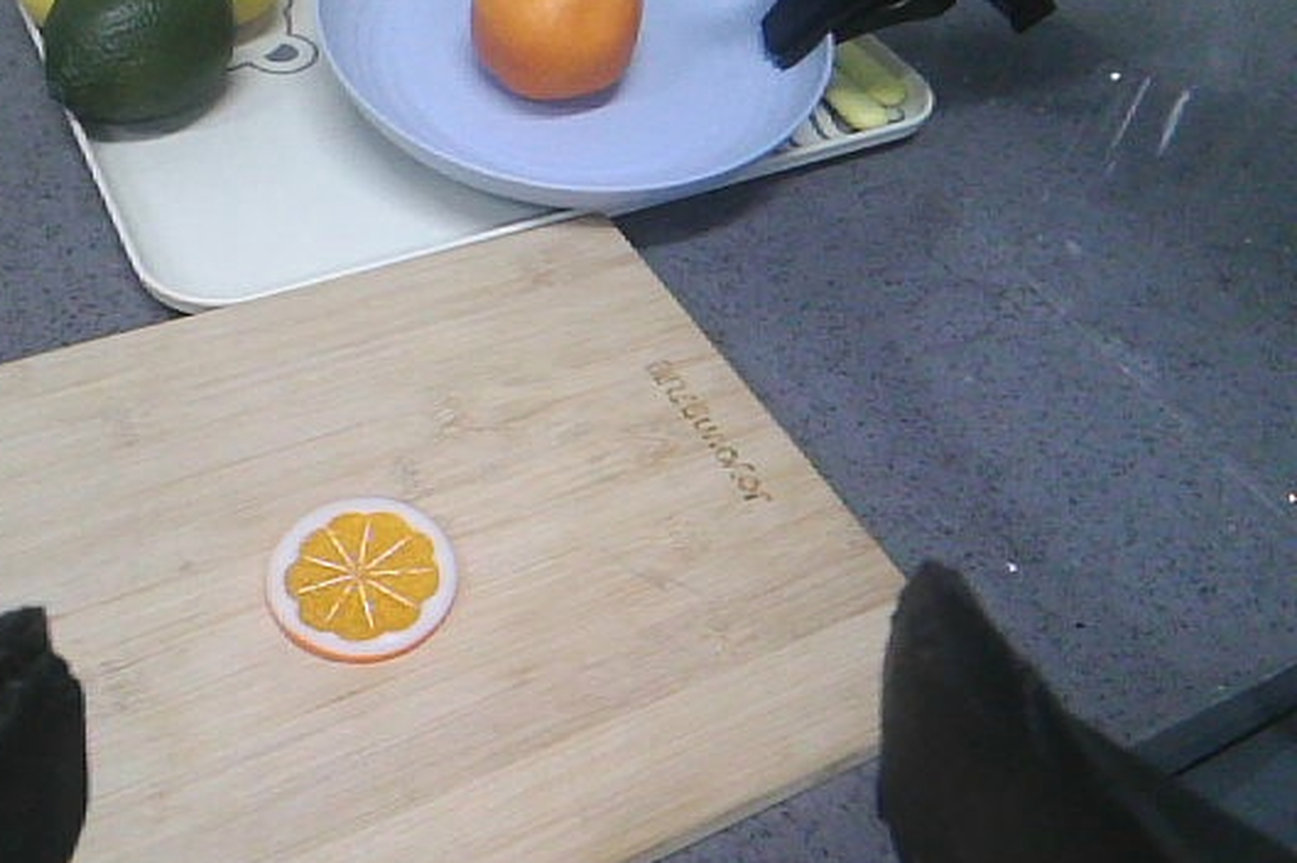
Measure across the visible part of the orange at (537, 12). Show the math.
Real size ~ 7.4 cm
Edges: (471, 12), (641, 12)
Size in the image = 641 - 471 = 170 px
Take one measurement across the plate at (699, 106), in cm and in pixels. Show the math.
Real size ~ 22.1 cm
Edges: (329, 61), (829, 61)
Size in the image = 829 - 329 = 500 px
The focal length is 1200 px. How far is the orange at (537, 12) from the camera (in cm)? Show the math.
Distance = focal length * real size / size in the image = 1200 * 7.4 / 170 = 52.2 cm
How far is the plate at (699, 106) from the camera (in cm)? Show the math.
Distance = focal length * real size / size in the image = 1200 * 22.1 / 500 = 53.0 cm
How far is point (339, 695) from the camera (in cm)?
34.1
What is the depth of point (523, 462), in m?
0.401
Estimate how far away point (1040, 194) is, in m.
0.537
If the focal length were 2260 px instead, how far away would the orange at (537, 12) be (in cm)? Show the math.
Distance = focal length * real size / size in the image = 2260 * 7.4 / 170 = 98.4 cm
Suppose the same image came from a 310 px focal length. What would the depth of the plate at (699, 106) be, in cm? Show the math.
Distance = focal length * real size / size in the image = 310 * 22.1 / 500 = 13.7 cm
